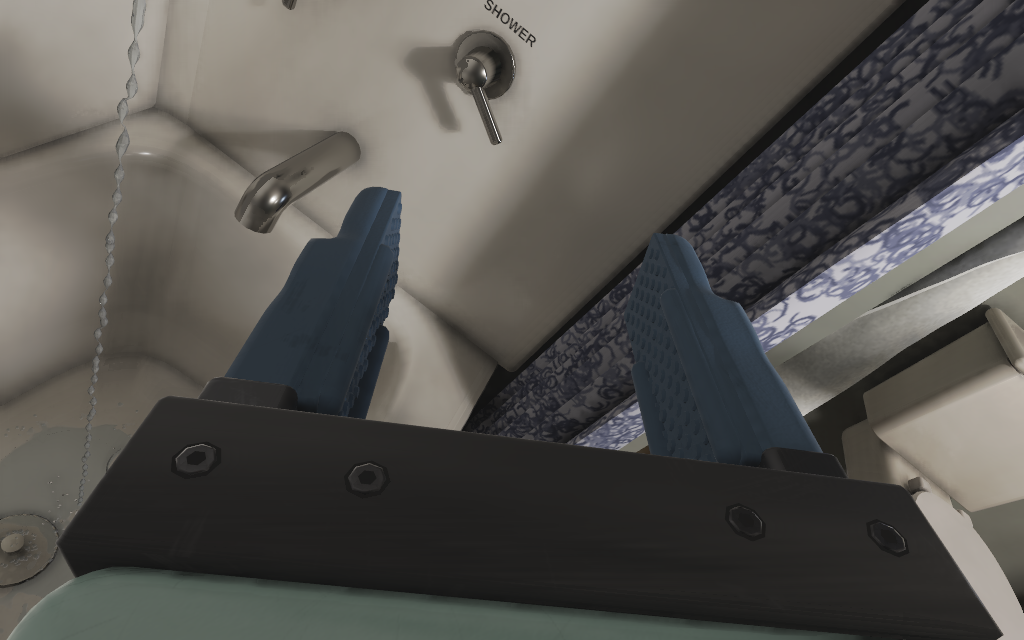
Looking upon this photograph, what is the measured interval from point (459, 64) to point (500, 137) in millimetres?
81

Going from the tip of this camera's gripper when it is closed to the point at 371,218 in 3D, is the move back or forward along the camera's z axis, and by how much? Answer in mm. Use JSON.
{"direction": "back", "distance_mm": 27}

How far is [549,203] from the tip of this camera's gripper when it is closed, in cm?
52.1

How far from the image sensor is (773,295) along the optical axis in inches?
17.85

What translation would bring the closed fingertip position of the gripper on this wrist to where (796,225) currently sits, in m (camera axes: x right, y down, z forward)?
(0.221, -0.057, 0.287)

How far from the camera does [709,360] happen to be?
106 mm

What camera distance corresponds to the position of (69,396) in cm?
84.6

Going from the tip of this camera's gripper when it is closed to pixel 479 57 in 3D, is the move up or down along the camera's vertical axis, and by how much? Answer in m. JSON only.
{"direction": "up", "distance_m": 0.242}

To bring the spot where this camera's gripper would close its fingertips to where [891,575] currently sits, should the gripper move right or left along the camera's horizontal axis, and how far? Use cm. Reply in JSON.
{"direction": "right", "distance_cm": 4.0}

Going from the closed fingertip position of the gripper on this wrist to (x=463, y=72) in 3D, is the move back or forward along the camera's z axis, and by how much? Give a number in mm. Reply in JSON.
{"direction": "forward", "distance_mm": 401}

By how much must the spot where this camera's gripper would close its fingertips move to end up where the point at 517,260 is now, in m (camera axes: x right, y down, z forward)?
(0.005, -0.059, 0.567)

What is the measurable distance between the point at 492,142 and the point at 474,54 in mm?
86

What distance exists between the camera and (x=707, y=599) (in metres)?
0.056

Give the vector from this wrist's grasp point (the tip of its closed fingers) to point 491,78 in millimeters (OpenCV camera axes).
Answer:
(-23, -228, 414)

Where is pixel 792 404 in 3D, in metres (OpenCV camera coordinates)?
(0.050, 0.015, 0.099)

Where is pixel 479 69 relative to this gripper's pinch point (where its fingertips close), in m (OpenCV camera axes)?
(-0.034, -0.229, 0.398)

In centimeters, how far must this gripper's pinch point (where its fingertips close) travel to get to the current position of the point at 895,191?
38.0

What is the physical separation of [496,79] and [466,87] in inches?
1.46

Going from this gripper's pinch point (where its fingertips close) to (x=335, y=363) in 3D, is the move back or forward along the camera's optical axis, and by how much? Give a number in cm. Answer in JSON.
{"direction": "back", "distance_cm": 6.4}

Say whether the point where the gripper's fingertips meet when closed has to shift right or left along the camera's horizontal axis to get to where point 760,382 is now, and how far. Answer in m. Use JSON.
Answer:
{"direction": "right", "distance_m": 0.043}
